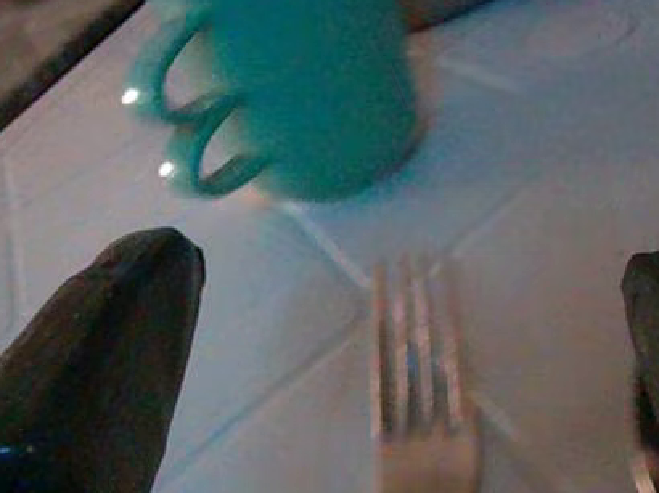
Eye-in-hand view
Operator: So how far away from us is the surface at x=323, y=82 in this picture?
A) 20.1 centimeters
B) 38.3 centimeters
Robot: A) 20.1 centimeters
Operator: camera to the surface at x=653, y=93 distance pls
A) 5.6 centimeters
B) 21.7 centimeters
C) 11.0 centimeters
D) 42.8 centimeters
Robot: B) 21.7 centimeters
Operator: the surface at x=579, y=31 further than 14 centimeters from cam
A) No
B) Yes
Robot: B) Yes
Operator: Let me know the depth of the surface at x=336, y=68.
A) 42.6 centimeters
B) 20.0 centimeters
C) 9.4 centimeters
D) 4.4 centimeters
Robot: B) 20.0 centimeters
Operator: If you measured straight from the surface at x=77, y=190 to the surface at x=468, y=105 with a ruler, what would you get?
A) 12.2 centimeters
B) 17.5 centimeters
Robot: B) 17.5 centimeters
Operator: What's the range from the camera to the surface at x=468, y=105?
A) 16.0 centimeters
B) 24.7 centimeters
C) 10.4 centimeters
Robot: B) 24.7 centimeters
